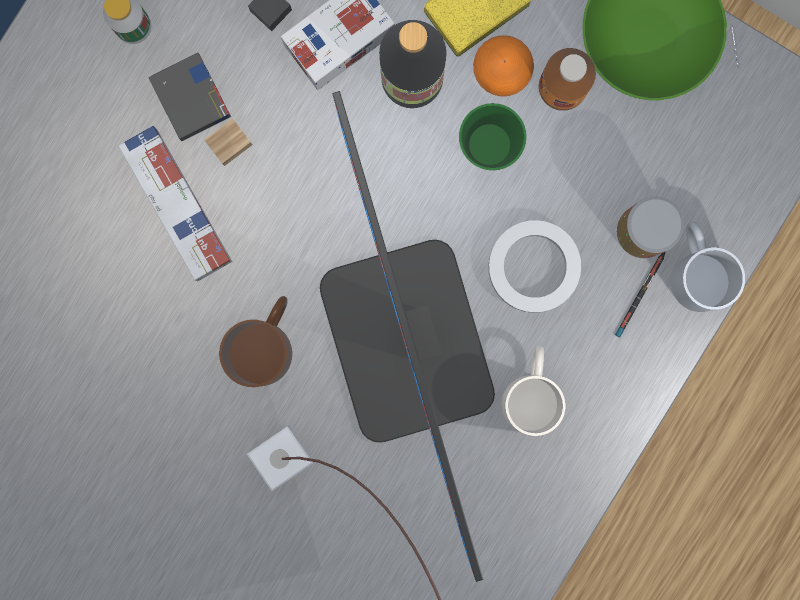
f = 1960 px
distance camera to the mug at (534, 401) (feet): 7.8
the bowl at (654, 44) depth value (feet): 7.9
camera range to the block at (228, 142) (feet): 7.8
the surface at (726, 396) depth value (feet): 10.8
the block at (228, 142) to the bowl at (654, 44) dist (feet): 1.7
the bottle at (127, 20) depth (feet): 7.5
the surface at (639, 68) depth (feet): 7.9
